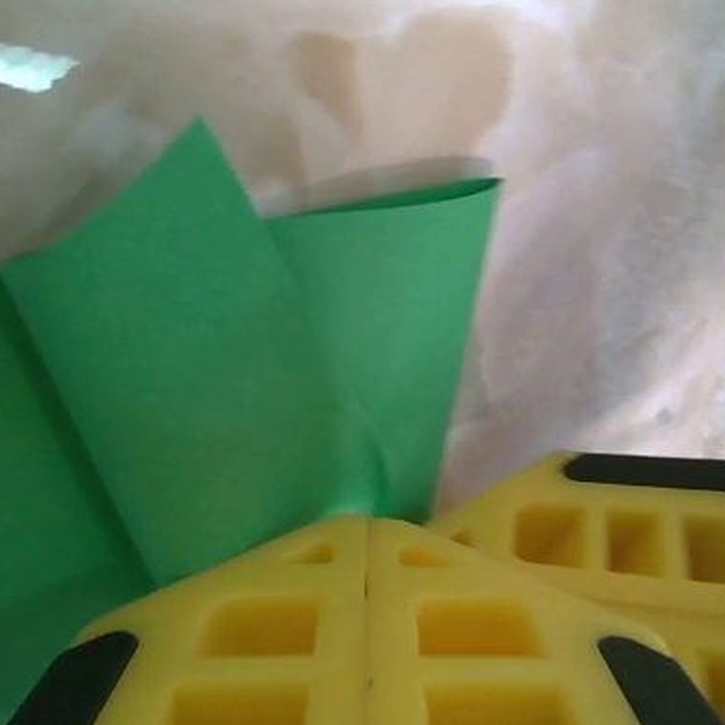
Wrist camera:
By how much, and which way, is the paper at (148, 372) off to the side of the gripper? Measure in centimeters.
Measured sideways from the fingers, the position of the paper at (148, 372) is 2.0 cm left.
